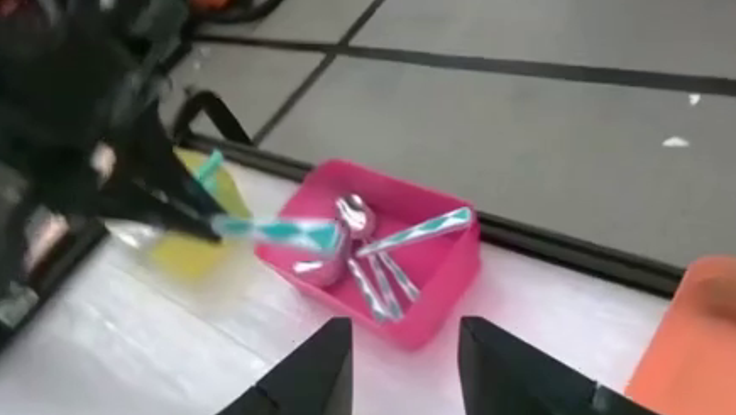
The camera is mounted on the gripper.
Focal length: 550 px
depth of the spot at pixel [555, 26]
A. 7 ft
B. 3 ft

A

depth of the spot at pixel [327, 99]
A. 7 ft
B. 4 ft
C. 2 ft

A

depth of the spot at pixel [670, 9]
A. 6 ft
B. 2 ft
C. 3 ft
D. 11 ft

A

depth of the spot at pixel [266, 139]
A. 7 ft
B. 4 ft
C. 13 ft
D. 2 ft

A

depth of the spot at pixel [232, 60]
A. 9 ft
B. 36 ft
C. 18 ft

A

